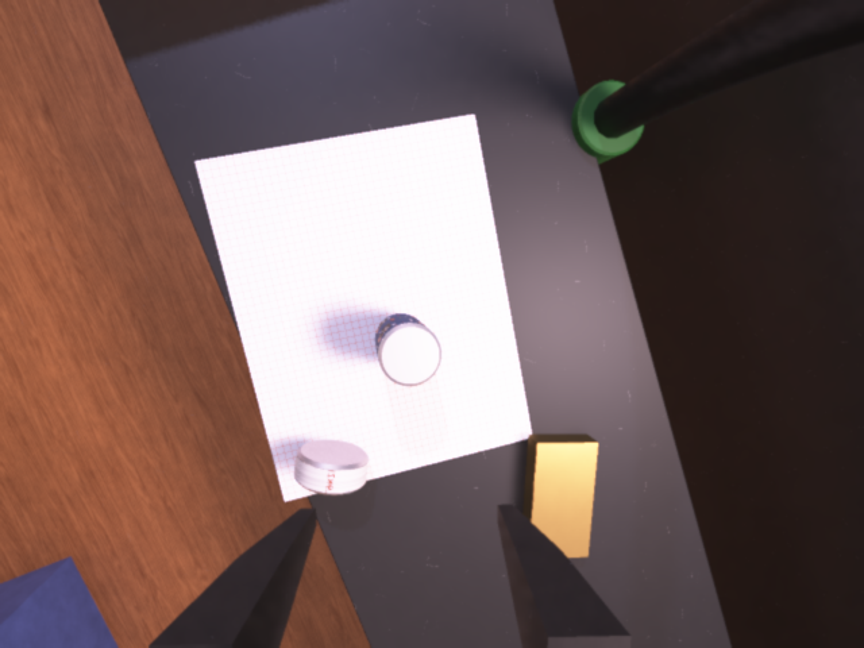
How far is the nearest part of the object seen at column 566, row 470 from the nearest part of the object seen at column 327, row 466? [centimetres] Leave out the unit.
21
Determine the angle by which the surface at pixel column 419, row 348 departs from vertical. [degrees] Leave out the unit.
90
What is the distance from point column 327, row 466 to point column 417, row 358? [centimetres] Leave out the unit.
16
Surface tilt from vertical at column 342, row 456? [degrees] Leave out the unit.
0
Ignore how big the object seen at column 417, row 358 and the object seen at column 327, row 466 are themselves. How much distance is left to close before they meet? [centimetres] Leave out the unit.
11
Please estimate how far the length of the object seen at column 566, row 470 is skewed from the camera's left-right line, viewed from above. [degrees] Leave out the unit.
87
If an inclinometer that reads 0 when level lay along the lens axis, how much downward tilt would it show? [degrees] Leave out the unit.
79
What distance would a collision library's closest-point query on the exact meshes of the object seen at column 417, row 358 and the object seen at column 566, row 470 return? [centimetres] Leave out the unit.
18
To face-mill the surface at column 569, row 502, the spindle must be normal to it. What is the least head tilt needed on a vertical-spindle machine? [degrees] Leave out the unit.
0
